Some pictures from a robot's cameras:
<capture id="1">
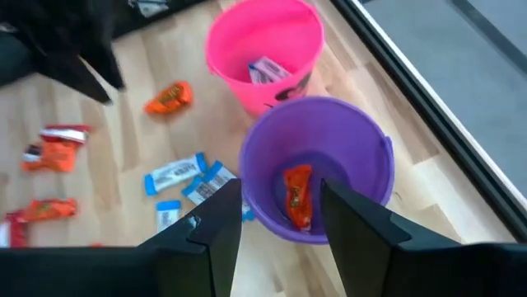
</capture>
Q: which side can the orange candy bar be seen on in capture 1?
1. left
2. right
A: 1. left
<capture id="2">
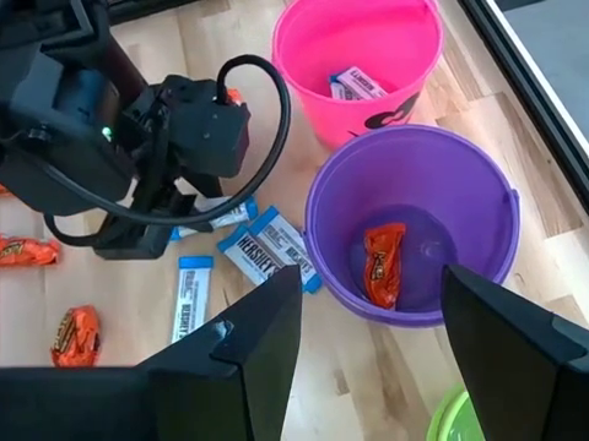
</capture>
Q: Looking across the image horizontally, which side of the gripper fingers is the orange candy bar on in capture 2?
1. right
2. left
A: 1. right
